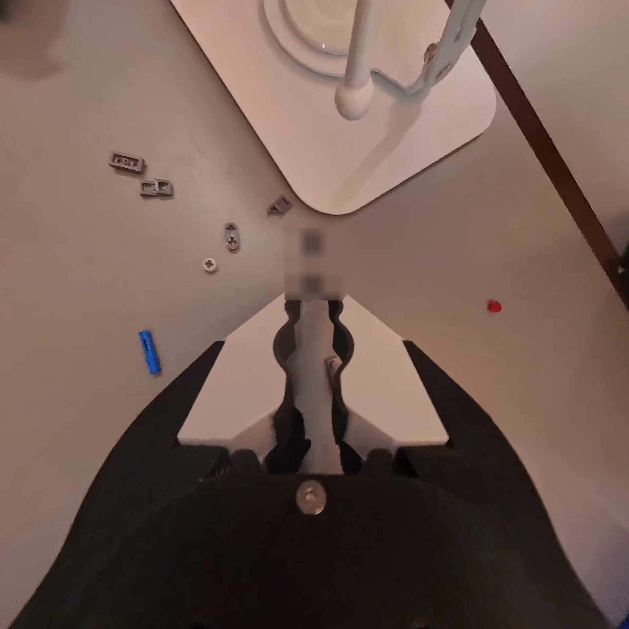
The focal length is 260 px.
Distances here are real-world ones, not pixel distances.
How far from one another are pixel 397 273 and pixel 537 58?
207 millimetres

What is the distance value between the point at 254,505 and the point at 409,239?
0.172m

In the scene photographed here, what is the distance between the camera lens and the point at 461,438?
0.209 feet

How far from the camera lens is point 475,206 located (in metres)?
0.187

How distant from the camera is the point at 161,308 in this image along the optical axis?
0.149 metres

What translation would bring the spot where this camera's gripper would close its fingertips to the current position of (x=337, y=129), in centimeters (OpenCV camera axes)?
(1.4, -10.3, 1.6)

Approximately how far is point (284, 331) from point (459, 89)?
21.6 cm

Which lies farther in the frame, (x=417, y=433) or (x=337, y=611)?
(x=417, y=433)

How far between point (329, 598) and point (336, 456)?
130 mm

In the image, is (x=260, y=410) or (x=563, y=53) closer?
(x=260, y=410)

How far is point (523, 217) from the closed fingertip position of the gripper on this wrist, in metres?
0.167

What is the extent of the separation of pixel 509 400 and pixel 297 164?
8.30 inches

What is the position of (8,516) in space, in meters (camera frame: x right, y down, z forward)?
(-0.152, 0.100, 0.131)

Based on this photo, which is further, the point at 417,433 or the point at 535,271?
the point at 535,271

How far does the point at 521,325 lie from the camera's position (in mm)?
187

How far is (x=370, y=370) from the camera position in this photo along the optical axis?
82mm

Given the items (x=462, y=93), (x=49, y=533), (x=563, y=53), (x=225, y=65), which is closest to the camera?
(x=49, y=533)

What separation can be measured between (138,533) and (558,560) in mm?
72

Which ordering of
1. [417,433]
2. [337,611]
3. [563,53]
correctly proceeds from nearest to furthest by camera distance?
1. [337,611]
2. [417,433]
3. [563,53]

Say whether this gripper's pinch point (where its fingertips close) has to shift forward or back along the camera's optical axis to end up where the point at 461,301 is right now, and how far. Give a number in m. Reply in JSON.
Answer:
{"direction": "forward", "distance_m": 0.028}

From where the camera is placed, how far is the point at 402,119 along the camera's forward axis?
0.579ft

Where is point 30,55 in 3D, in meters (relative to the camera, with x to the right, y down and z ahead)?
(-0.155, -0.141, 0.144)

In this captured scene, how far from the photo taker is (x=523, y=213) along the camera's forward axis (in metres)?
0.193

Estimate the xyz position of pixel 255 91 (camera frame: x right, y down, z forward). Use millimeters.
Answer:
(-36, -136, 161)

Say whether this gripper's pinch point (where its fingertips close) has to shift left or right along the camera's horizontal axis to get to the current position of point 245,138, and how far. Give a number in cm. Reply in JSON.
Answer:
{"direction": "left", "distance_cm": 4.3}

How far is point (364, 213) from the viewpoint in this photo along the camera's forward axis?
173 millimetres

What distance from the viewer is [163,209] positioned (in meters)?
0.152
